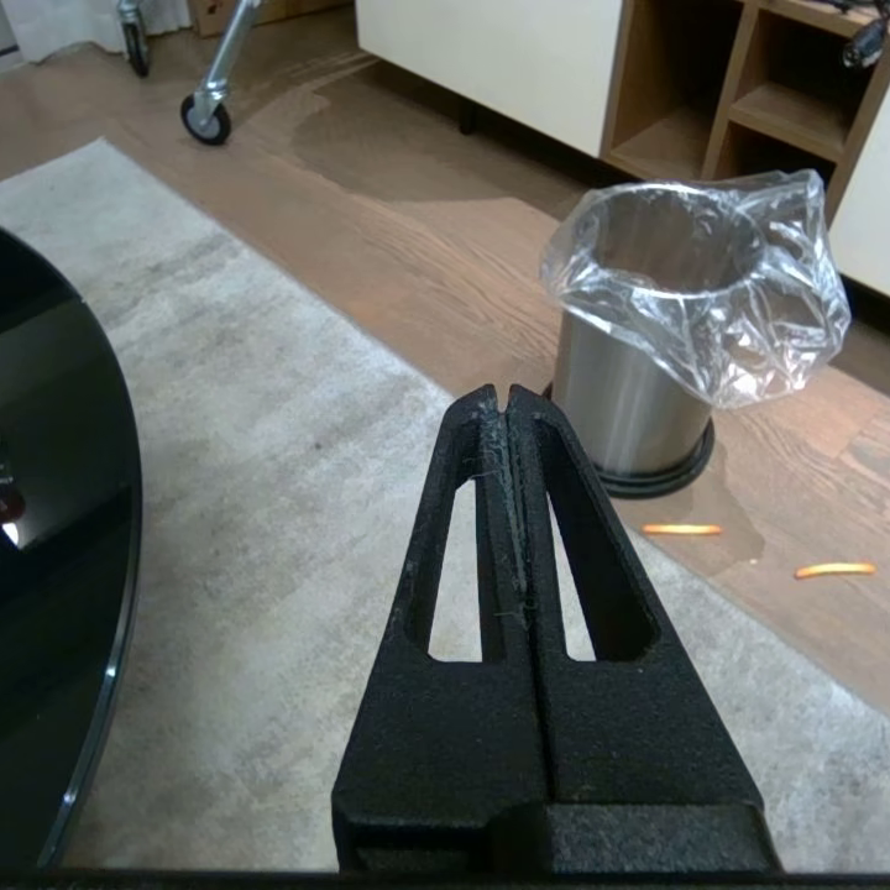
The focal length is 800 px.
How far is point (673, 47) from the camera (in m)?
1.212
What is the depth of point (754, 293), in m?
0.788
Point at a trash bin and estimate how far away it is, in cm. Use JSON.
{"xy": [694, 350], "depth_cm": 77.2}
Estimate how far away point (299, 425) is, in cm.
109.8
